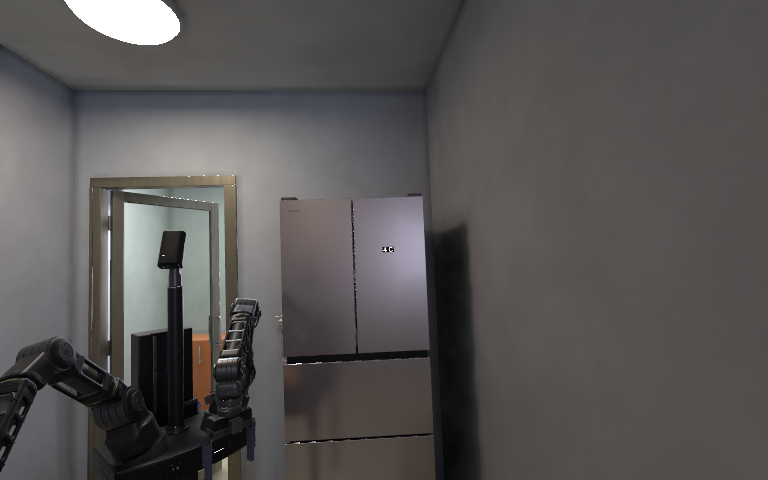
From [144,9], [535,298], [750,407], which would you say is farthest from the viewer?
[144,9]

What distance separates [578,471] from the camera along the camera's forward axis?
866 millimetres

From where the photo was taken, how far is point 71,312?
6.909 ft

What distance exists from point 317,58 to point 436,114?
2.387 ft

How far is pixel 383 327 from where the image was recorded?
5.114 feet

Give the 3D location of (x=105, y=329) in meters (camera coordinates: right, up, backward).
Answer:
(-1.652, -0.531, -2.154)

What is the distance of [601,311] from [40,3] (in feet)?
7.473

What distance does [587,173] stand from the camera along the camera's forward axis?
0.797 meters

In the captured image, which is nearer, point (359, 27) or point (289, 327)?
point (289, 327)

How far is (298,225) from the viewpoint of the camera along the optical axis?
157.0cm

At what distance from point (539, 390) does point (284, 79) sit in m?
2.061

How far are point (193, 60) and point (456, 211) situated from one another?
1.595m

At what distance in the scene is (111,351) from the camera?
2155mm

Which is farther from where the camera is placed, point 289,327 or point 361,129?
point 361,129

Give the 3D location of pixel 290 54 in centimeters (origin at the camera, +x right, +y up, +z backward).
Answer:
(-49.0, 97.3, -190.4)

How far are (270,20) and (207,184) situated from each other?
103.3 cm

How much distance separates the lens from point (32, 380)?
84.8 cm

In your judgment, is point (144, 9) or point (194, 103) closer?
point (144, 9)

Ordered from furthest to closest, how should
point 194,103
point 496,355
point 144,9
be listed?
point 194,103
point 144,9
point 496,355

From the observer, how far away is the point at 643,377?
0.661 meters

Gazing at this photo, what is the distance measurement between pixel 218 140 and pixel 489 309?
187.8 centimetres

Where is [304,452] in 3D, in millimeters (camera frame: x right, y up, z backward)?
(-332, -887, -1516)

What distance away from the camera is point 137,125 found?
7.234 feet
